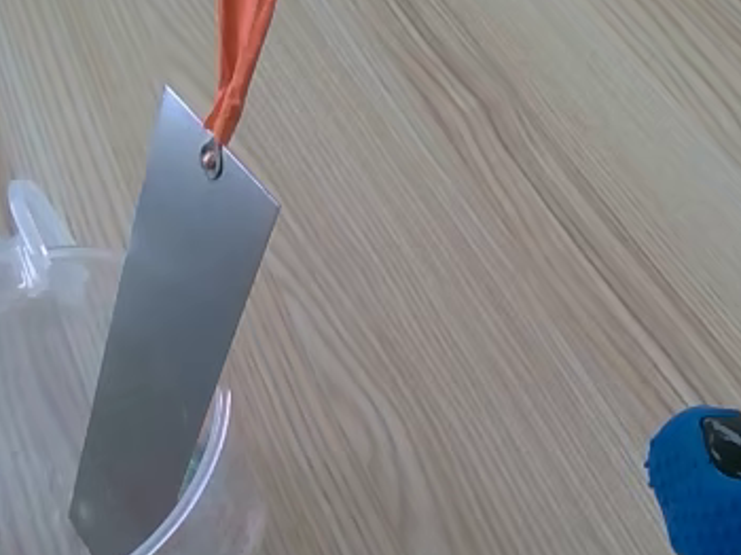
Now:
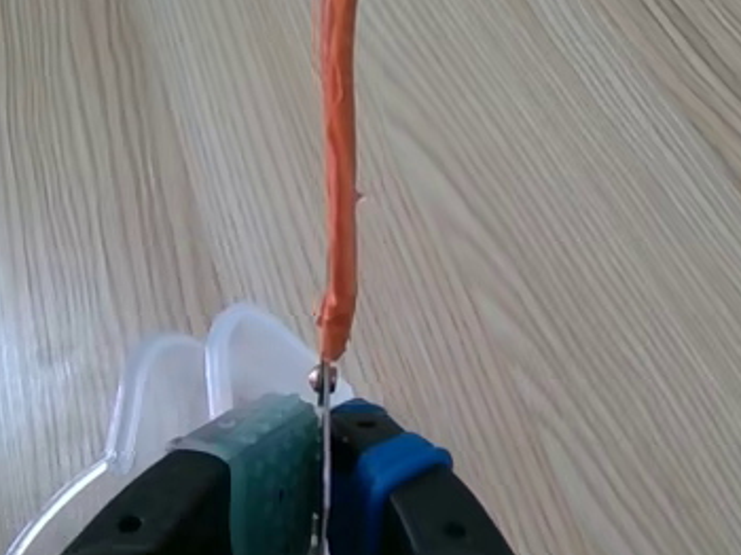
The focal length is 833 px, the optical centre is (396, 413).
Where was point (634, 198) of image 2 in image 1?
[361, 128]
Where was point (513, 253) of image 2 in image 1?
[267, 167]
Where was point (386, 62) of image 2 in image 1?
[169, 20]
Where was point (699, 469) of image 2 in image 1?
[400, 317]
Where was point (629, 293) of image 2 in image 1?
[355, 196]
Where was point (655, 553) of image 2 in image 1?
[366, 377]
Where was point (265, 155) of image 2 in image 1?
[62, 90]
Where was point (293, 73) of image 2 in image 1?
[87, 24]
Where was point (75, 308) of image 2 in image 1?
out of view
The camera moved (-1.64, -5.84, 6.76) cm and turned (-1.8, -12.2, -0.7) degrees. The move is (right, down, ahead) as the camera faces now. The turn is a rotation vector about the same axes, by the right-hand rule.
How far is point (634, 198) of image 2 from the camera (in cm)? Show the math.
Match in image 1: (361, 128)
Lens distortion: small
With the camera's turn undone = (361, 128) rotated by (1.8, 12.2, 0.7) degrees = (544, 95)
Shift in y = 95 - 198 = -103 px
Pixels from centre = 95 - 413 = -318 px
Depth = (focal length × move down - pixels from centre × move ahead) / shift = (833 × (-5.84) - (-318) × 6.76) / (-103) = (-4864.72 - (-2149.68)) / (-103) = -2715.04 / (-103) = 26.4 cm
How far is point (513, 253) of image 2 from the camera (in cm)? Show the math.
Match in image 1: (267, 167)
Lens distortion: small
With the camera's turn undone = (267, 167) rotated by (1.8, 12.2, 0.7) degrees = (448, 140)
Shift in y = 140 - 253 = -113 px
Pixels from centre = 140 - 413 = -273 px
Depth = (focal length × move down - pixels from centre × move ahead) / shift = (833 × (-5.84) - (-273) × 6.76) / (-113) = (-4864.72 - (-1845.48)) / (-113) = -3019.24 / (-113) = 26.7 cm
